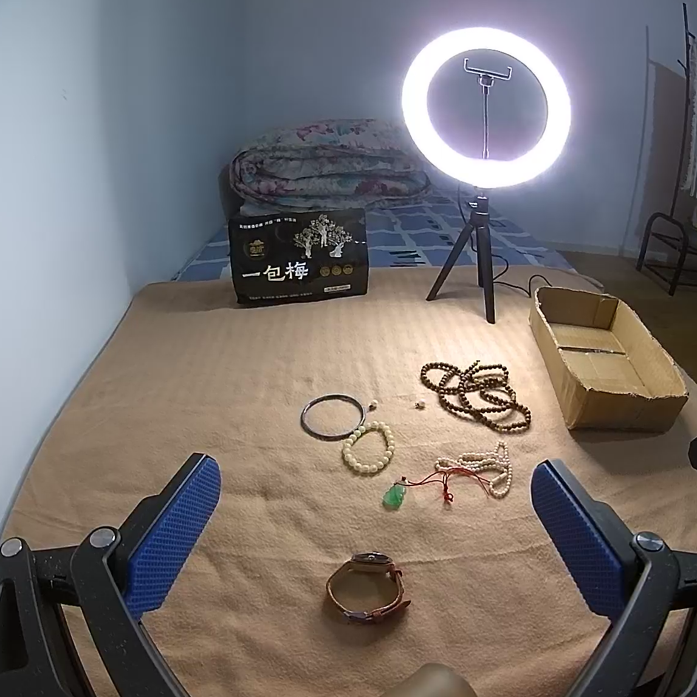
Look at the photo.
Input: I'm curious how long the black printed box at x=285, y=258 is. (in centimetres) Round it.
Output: About 23 cm.
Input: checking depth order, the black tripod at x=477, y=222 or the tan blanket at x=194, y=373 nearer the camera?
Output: The tan blanket.
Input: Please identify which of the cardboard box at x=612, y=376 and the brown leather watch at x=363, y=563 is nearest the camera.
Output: The brown leather watch.
